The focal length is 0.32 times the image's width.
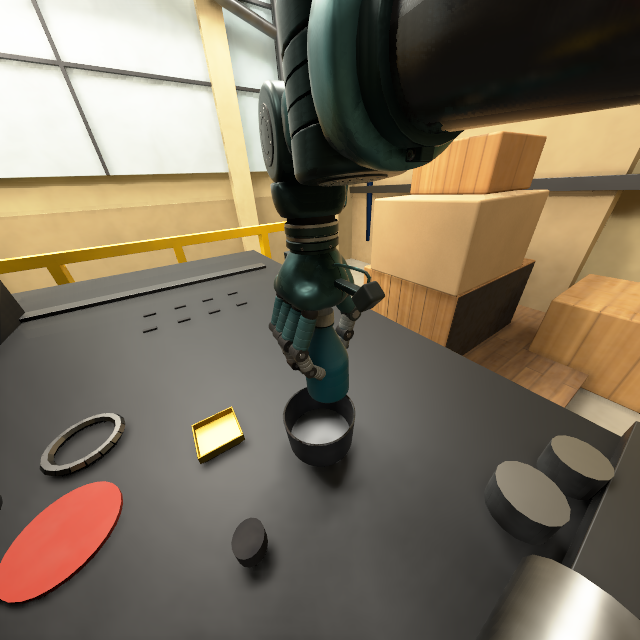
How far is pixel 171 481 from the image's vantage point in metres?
0.36

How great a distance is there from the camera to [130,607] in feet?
0.82

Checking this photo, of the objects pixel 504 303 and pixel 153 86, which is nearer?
pixel 504 303

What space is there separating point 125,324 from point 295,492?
82.3 cm

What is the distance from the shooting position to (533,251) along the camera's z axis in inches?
91.56

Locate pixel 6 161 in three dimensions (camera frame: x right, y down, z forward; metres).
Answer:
(-2.711, -1.371, 2.027)

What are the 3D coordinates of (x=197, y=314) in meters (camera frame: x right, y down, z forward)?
(-0.441, -0.020, 0.844)

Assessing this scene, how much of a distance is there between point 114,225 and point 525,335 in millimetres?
4238

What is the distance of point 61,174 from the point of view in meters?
2.22

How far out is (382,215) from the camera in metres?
1.60

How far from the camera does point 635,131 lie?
5.447ft

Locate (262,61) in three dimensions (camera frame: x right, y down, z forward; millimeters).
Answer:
(-661, -2971, 2694)

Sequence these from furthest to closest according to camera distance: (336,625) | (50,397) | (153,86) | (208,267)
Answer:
(153,86)
(208,267)
(50,397)
(336,625)

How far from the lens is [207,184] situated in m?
2.94

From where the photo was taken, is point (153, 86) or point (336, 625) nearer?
point (336, 625)

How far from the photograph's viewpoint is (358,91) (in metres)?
0.10

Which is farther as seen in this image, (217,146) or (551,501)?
(217,146)

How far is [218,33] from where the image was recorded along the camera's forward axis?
236.2cm

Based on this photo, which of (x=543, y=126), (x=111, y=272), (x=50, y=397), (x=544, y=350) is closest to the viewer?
(x=50, y=397)

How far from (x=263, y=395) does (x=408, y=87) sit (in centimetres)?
50.3

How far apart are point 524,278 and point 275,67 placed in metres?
3.55

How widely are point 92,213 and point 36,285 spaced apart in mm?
958

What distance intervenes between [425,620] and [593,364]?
6.893 ft
